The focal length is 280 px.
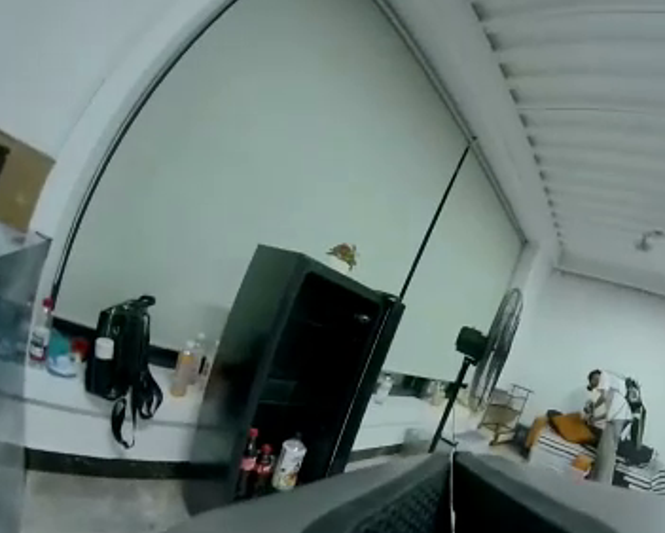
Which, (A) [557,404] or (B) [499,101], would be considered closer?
(B) [499,101]

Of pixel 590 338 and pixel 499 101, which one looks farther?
pixel 590 338

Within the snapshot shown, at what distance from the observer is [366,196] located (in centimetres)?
173.6

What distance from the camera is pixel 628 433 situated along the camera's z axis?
1608mm

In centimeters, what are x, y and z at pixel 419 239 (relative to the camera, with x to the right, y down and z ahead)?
(62.3, -20.9, 205.6)

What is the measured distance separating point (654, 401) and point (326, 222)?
172.47 inches

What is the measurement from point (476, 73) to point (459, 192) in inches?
37.18

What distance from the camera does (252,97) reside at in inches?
51.52

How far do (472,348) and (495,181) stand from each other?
1.921 meters

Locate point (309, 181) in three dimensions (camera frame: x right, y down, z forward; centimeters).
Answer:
(-12.6, -43.3, 152.8)

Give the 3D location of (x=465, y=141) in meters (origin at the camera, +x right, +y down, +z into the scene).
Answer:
(1.025, -1.097, 2.172)

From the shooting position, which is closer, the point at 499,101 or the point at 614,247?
the point at 499,101

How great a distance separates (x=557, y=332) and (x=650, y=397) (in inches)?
64.64

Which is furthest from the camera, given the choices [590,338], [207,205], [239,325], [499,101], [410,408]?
[590,338]

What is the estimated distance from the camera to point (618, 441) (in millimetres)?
1574

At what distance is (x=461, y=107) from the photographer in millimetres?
2015

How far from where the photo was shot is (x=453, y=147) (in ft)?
6.910

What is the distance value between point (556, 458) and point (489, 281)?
2.128 meters

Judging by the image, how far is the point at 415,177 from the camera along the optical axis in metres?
1.936

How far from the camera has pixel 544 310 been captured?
340.0 cm

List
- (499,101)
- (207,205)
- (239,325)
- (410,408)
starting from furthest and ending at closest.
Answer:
(410,408), (499,101), (207,205), (239,325)

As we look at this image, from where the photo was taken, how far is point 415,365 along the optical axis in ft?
7.431

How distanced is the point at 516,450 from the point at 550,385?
1095 millimetres
